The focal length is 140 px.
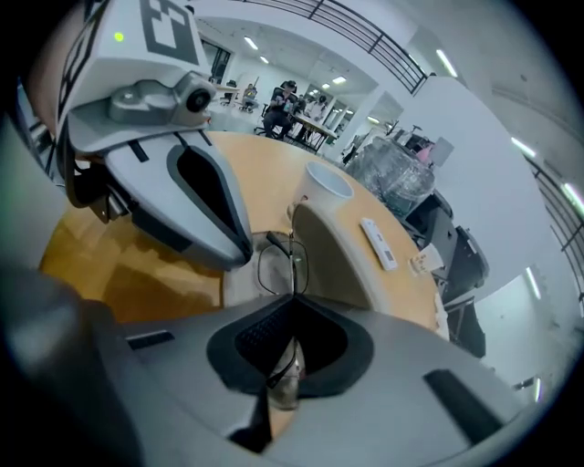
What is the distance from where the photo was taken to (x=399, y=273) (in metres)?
0.285

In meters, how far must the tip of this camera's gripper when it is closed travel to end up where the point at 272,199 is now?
0.160

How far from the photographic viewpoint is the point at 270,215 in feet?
0.664

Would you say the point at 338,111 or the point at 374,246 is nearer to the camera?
the point at 374,246

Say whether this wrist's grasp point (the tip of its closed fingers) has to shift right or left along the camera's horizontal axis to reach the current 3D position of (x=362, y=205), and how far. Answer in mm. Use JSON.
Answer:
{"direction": "right", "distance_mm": 228}

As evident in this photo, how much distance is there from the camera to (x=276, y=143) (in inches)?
15.87

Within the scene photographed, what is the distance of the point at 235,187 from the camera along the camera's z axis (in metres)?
0.108

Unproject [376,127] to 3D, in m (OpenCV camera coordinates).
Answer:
(2.713, -3.355, 3.514)

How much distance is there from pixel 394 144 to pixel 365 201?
2.877 feet

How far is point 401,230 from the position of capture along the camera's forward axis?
0.498 meters

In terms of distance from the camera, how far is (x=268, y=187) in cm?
24.1

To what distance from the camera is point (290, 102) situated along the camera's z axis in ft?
6.030

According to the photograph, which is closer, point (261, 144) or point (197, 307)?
point (197, 307)

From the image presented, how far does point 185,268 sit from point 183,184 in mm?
88

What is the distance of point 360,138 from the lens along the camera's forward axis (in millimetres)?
3921

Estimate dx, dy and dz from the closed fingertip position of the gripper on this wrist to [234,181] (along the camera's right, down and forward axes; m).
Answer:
(-0.044, -0.094, 0.002)

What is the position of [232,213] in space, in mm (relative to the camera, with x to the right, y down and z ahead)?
(-45, -11, 95)

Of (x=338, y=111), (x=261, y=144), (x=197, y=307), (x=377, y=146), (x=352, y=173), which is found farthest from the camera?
(x=338, y=111)

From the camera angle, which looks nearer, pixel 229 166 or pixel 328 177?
pixel 229 166

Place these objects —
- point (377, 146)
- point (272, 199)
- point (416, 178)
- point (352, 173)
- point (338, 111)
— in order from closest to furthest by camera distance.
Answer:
point (272, 199), point (416, 178), point (377, 146), point (352, 173), point (338, 111)

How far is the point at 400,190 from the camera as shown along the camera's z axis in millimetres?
874

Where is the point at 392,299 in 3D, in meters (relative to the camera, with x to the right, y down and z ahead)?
(0.194, 0.139, 0.218)

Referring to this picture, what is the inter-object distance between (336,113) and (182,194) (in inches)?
238.77

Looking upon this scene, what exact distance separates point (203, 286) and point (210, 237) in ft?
0.232

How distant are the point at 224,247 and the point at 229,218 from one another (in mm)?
25

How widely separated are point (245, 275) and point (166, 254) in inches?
3.30

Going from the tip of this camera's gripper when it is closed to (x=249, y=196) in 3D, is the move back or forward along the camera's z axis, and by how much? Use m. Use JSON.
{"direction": "forward", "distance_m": 0.099}
